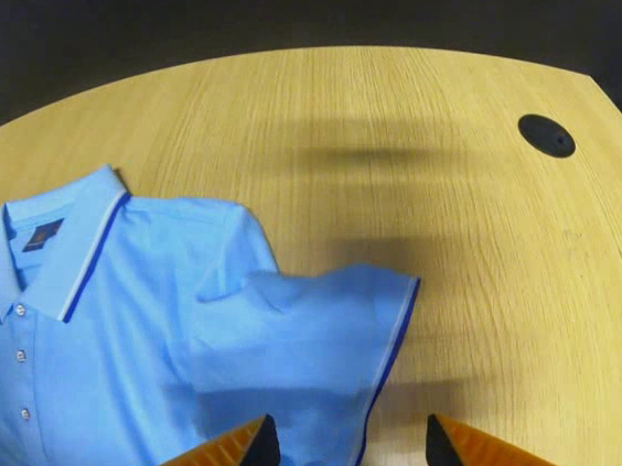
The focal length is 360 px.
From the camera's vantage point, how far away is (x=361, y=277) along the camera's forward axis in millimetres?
183

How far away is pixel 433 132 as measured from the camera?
234mm

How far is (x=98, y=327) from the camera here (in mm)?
181

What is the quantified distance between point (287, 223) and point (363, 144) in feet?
0.272

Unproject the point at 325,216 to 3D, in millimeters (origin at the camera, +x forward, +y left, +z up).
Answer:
(204, -8, 11)

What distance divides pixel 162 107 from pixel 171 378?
0.828ft

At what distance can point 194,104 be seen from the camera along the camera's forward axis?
0.277 meters

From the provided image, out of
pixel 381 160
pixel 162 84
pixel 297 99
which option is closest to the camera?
pixel 381 160

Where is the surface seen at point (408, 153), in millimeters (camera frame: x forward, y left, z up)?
(225, -63, 61)

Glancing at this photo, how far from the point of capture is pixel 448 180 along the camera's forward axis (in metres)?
0.211

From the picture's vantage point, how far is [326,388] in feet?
0.504

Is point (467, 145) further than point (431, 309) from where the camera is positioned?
Yes

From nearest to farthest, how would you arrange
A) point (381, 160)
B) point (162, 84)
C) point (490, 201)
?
point (490, 201)
point (381, 160)
point (162, 84)

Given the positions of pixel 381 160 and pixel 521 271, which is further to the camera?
pixel 381 160

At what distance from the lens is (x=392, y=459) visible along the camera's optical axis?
0.432 ft

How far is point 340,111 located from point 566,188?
176 mm

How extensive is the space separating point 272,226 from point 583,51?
0.371 metres

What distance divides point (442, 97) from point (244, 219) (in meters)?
0.192

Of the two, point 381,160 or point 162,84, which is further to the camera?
point 162,84

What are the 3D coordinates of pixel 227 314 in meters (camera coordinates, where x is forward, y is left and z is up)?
(0.178, 0.044, -0.047)

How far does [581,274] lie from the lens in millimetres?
168

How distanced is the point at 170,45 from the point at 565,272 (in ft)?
1.305

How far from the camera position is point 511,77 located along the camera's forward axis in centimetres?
27.1
